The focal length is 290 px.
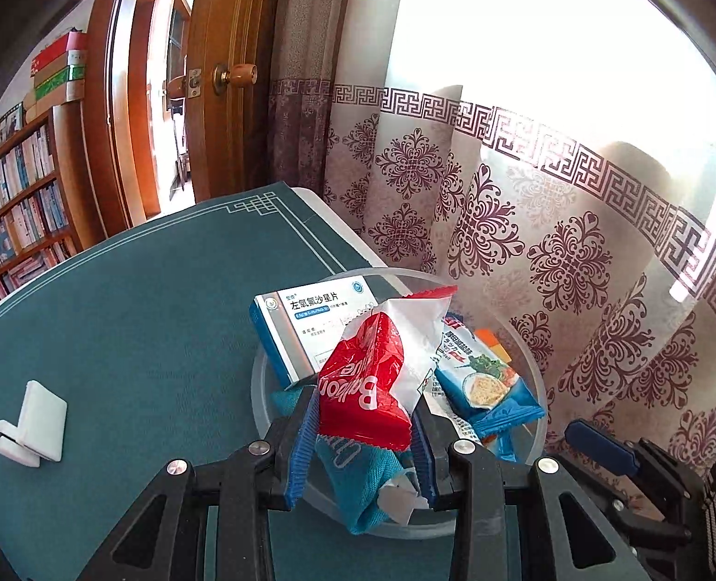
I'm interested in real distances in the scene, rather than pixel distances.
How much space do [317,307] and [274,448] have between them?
13.2cm

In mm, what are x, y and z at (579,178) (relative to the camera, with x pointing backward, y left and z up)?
(-226, -240, 131)

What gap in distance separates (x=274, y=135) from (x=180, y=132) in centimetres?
230.5

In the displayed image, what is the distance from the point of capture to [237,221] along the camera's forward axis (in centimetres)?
37.2

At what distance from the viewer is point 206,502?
5.7 cm

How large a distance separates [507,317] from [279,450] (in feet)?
1.23

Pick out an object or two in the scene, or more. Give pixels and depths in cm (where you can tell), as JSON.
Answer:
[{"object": "translucent round bowl", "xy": [537, 387]}, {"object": "crinkly red-and-white snack packet", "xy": [376, 377], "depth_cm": 9.1}]

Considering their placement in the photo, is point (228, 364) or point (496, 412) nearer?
point (496, 412)

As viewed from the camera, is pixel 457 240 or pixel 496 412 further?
pixel 457 240

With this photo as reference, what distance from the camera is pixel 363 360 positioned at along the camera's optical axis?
0.10 m

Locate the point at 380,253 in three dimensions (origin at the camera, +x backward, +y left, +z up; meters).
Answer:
(-0.625, -0.049, 0.083)

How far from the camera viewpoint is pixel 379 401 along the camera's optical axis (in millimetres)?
86

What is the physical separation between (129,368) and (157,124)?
2.61 meters

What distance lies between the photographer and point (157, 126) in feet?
5.59

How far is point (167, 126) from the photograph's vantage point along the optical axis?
189.5cm

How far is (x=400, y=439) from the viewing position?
87mm

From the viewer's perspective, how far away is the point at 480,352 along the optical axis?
172 millimetres
